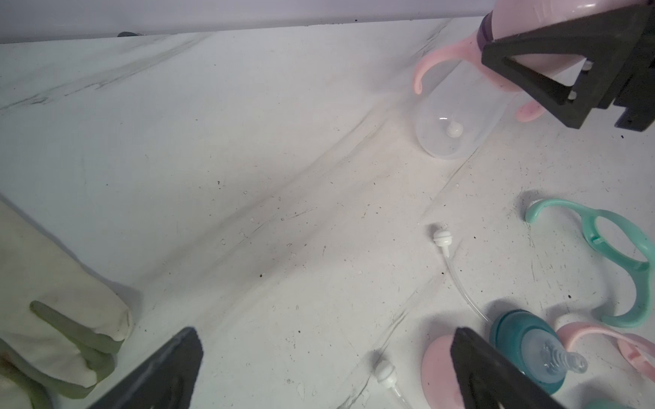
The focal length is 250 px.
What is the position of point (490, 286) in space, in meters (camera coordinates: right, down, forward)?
(0.173, 0.081, 0.268)

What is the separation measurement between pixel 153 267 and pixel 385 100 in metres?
0.320

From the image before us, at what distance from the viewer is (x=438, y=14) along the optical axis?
1.464 ft

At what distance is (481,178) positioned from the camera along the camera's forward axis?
1.031ft

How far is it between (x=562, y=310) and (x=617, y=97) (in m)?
0.212

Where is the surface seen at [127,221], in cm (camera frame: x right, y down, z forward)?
(-19.5, 1.5, 25.0)

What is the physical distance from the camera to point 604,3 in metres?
0.144

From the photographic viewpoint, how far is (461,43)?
216mm

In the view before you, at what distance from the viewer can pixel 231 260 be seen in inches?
9.78

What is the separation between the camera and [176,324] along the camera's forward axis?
0.225 meters

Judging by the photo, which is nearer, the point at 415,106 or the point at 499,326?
the point at 499,326

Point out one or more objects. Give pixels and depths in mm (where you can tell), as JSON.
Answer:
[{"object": "teal collar", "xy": [522, 343], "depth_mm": 226}, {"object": "pink-capped bottle", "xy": [461, 105]}, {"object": "loose straw", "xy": [443, 238], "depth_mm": 267}]

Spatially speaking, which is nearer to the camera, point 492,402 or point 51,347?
point 492,402

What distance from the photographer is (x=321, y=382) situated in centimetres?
22.2

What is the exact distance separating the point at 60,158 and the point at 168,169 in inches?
4.21

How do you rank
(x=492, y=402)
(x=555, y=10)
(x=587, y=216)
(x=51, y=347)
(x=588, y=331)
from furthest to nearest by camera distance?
(x=587, y=216) > (x=588, y=331) > (x=51, y=347) > (x=555, y=10) > (x=492, y=402)

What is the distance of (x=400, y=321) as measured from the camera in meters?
0.246

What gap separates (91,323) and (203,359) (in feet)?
0.304
